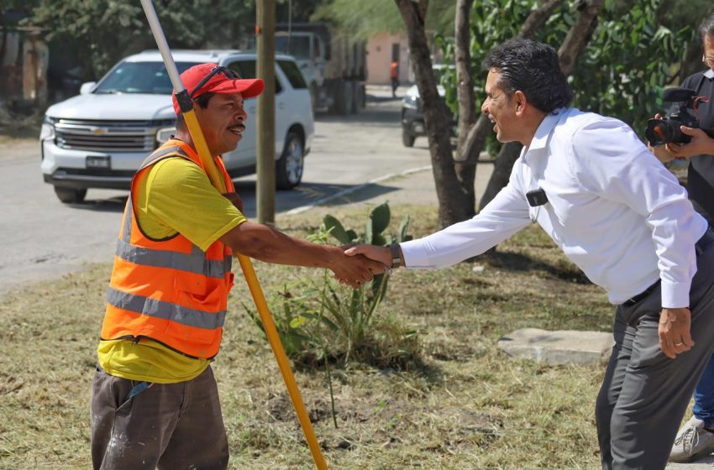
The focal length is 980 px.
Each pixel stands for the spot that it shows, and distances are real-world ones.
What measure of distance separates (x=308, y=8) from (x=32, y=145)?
1652 centimetres

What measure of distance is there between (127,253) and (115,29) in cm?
2587

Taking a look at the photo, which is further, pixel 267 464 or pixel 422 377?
pixel 422 377

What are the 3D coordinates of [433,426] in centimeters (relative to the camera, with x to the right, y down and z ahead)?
(39, 99, 505)

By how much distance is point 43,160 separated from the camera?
1224 cm

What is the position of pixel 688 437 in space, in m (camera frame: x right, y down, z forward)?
(1.57, 0.96, 4.67)

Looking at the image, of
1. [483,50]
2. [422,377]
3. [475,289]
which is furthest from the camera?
[483,50]

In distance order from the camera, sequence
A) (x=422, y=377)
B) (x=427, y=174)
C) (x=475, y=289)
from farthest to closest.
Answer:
(x=427, y=174)
(x=475, y=289)
(x=422, y=377)

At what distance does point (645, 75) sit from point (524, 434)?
29.4 feet

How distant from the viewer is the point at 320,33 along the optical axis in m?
31.3

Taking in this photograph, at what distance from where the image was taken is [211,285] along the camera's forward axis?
11.3 ft

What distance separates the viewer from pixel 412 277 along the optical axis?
8.31m

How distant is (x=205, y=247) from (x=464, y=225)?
1.13m

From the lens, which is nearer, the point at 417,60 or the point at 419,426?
the point at 419,426

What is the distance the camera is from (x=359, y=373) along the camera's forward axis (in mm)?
5801

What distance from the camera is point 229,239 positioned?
3.30 m

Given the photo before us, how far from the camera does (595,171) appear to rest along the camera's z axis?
315 cm

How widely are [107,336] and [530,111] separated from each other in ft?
5.40

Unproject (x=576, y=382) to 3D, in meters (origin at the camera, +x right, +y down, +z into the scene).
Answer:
(1.28, 0.86, 5.71)

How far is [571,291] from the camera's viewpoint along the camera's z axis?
844 cm

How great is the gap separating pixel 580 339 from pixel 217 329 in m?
3.53

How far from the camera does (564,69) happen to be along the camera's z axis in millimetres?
8586
